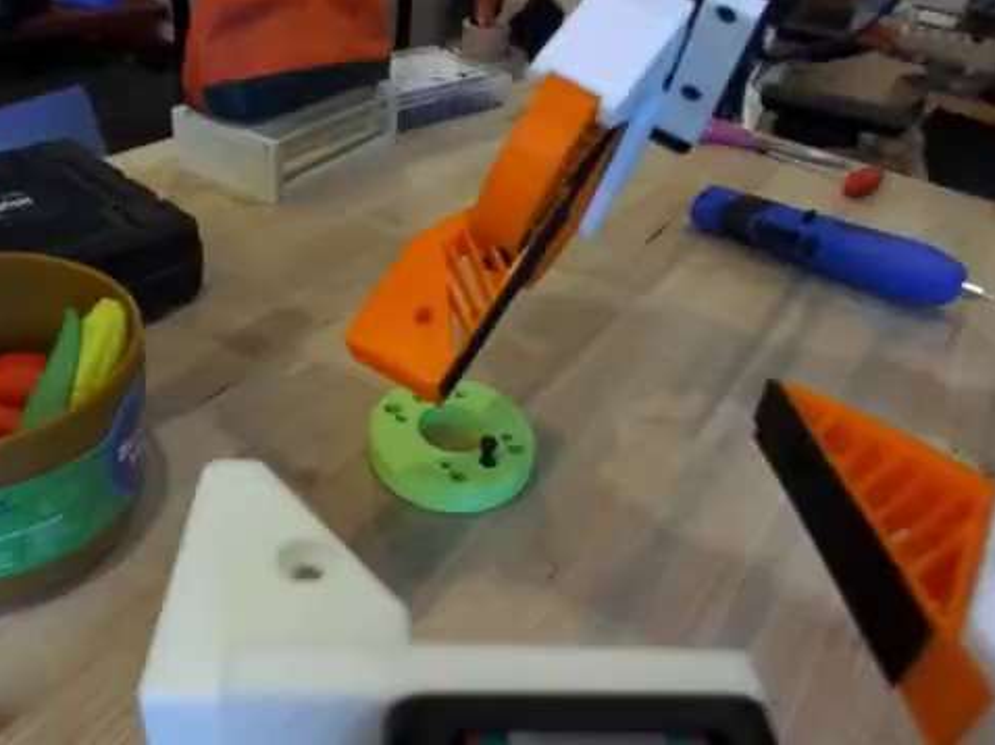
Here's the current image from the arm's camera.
Estimate the screwdriver near <896, 267>'s real width, not how big it looks in the image. about 4.2 centimetres
Find the distance between the screwdriver near <896, 267> and the camera. about 56.2 centimetres
